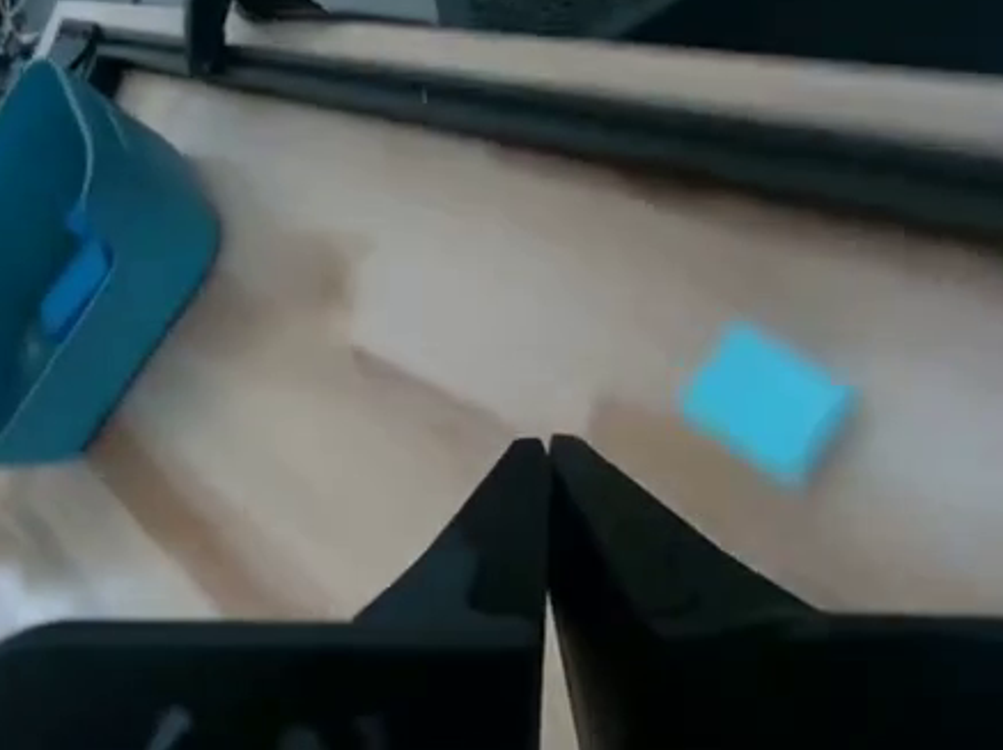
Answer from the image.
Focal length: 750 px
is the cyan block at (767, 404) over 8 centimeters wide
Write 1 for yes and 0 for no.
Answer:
0
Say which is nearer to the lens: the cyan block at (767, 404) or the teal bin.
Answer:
cyan block
